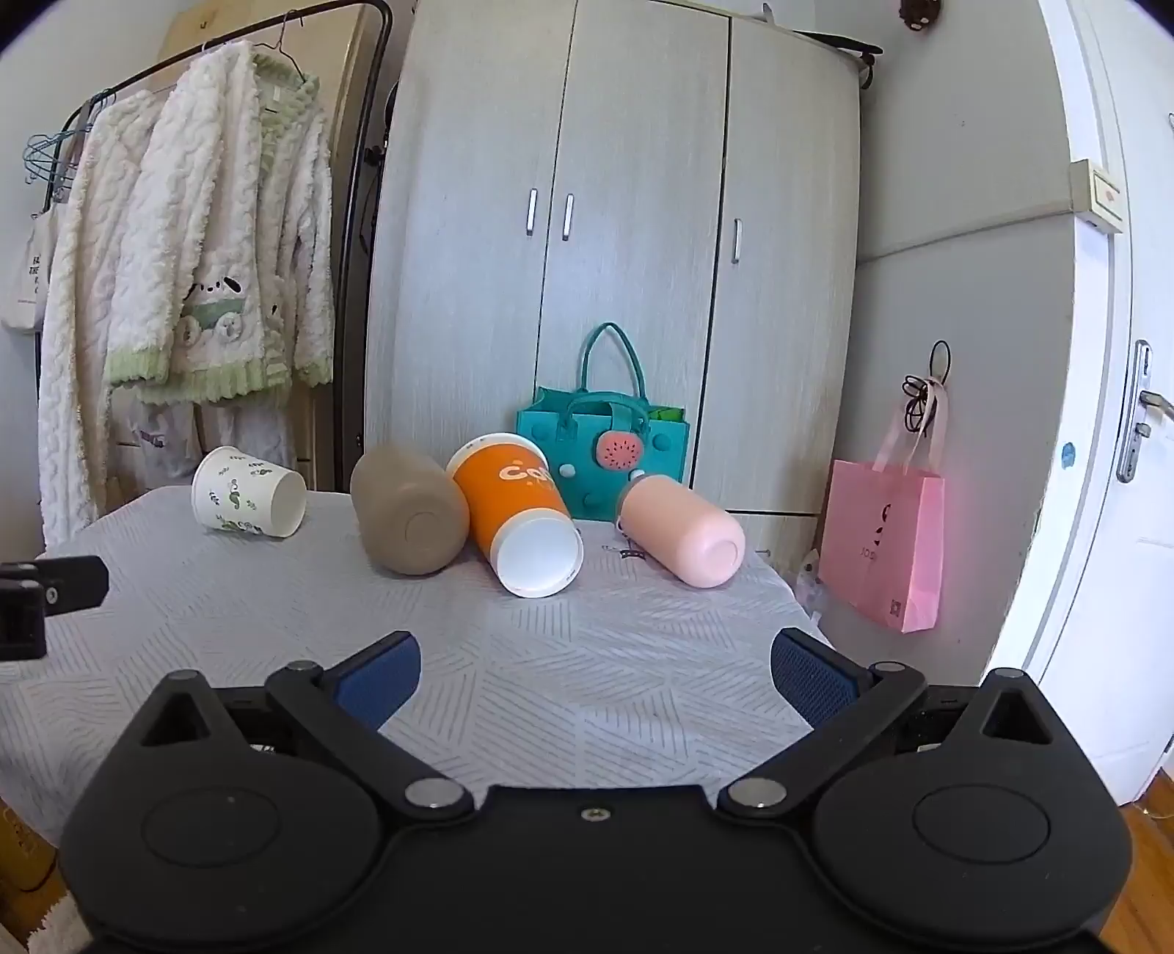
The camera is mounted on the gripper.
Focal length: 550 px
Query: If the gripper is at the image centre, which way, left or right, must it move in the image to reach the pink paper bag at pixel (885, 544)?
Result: Right.
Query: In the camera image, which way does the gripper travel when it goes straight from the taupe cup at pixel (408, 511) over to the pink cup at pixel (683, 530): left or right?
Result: Right.
